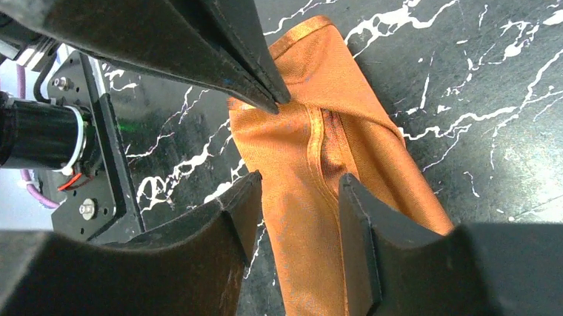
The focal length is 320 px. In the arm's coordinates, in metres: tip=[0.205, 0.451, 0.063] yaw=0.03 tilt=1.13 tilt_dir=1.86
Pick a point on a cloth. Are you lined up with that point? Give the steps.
Cloth: at (332, 136)
Where the gripper would land if lowered straight down: (322, 182)
Error right in the image ≈ 0.004 m
Error up in the image ≈ 0.026 m
Image right, in the arm's axes = (cos(yaw), sin(yaw)) = (cos(0.03), sin(0.03)) = (1.000, 0.030)
Image up, in the arm's axes = (-sin(yaw), cos(yaw)) = (-0.030, 1.000)
Move = error right × image right + error up × image up = 0.004 × (1.000, 0.030) + 0.026 × (-0.030, 1.000) = (0.003, 0.026) m
New position = tip + move = (0.205, 0.451) + (0.003, 0.026) = (0.208, 0.477) m
Length of the move = √(0.003² + 0.026²) = 0.026 m
Lined up (within 0.02 m)? 0.026 ≥ 0.02, so no
